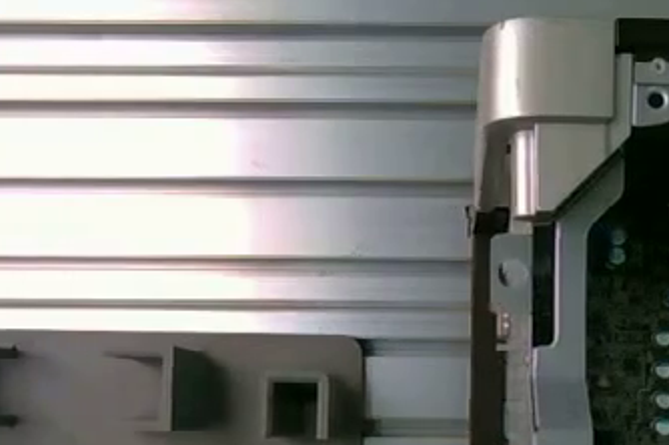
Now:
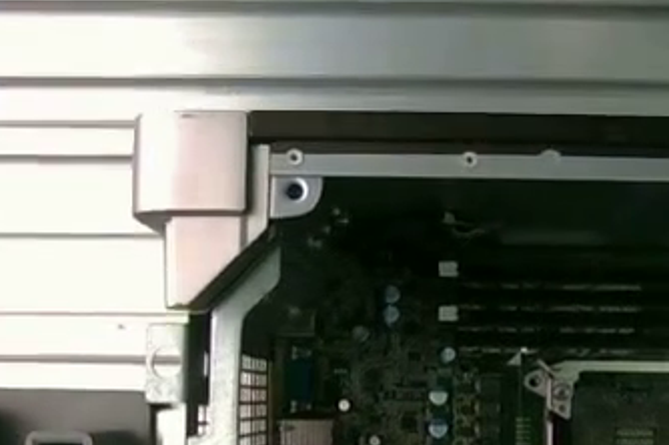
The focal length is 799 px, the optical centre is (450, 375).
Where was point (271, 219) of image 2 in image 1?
[633, 127]
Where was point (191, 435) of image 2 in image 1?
[537, 345]
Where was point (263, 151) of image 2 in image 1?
[626, 59]
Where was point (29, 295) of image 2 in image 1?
[236, 242]
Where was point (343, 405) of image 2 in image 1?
hidden
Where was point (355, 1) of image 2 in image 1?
out of view
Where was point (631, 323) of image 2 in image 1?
out of view
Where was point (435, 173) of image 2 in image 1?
out of view
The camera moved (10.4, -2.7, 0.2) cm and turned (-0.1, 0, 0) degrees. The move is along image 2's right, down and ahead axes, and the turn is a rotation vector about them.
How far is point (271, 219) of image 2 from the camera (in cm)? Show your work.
Match in image 1: (633, 127)
Lens distortion: small
Without the rotation = (633, 127) rotated by (0.1, 0, 0) degrees = (633, 125)
Parallax in x = 633 - 271 = 362 px
Pixels from centre = 633 - 450 = 183 px
Depth = (focal length * move right - pixels from centre * move ahead) / parallax = (799 * 10.4 - 183 * 0.2) / 362 = (8309.6 - 36.6) / 362 = 8273 / 362 = 22.9 cm
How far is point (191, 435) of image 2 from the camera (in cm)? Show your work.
Match in image 1: (537, 345)
Lens distortion: small
Without the rotation = (537, 345) rotated by (0.1, 0, 0) degrees = (537, 344)
Parallax in x = 537 - 191 = 346 px
Pixels from centre = 537 - 450 = 87 px
Depth = (focal length * move right - pixels from centre * move ahead) / parallax = (799 * 10.4 - 87 * 0.2) / 346 = (8309.6 - 17.4) / 346 = 8292.2 / 346 = 24.0 cm
